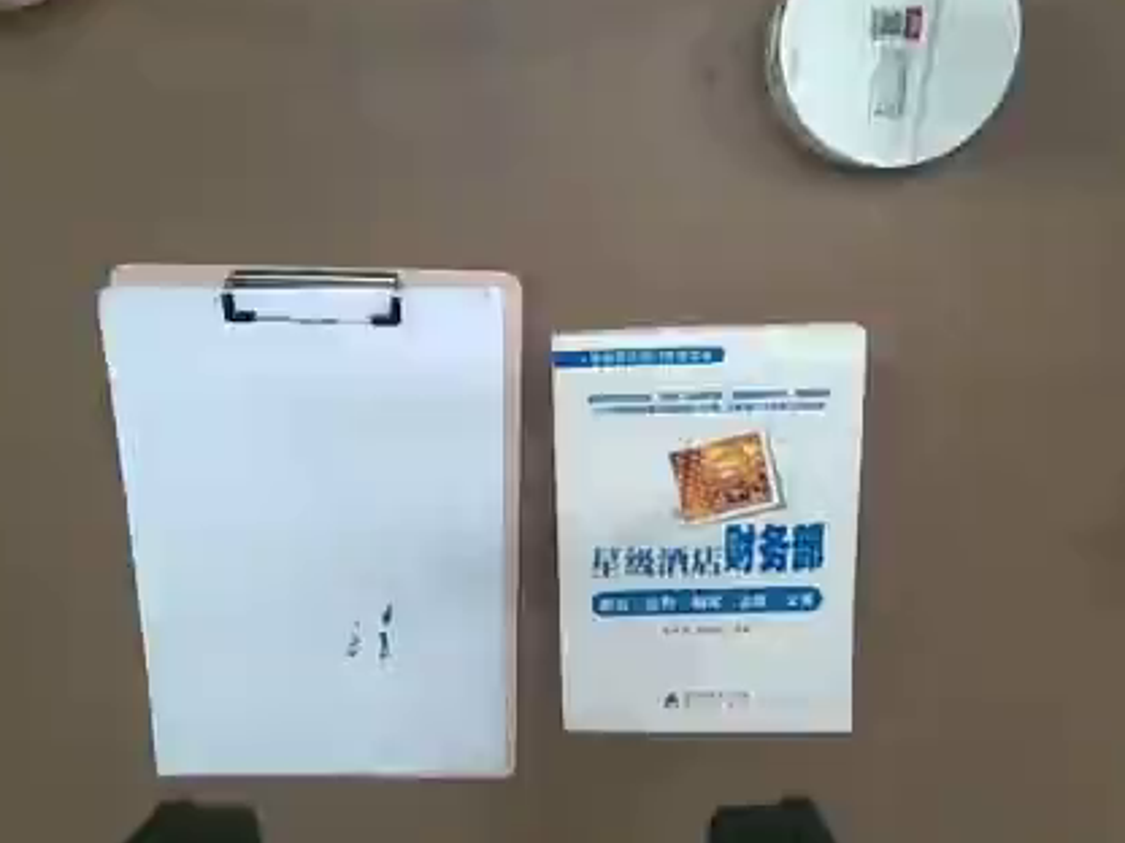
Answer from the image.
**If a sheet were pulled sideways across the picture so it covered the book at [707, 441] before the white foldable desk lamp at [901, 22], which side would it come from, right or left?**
left

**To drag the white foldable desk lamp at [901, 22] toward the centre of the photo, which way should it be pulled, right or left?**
left

